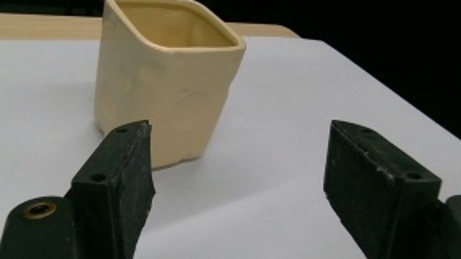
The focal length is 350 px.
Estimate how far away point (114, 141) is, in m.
0.094
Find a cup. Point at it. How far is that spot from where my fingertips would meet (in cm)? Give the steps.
Where the fingertips would meet: pixel (248, 153), depth ≈ 11.2 cm
Cup: pixel (159, 80), depth ≈ 21.6 cm
Forward = object depth − fingertip depth = 21.6 − 11.2 = 10.4 cm
Right of the fingertips ≈ -4.6 cm
Down from the fingertips ≈ -4.4 cm
Distance = √(forward² + right² + down²) = √(10.4² + (-4.6)² + (-4.4)²) = 12.2 cm
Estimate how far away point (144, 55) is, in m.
0.208
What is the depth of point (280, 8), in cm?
128.3
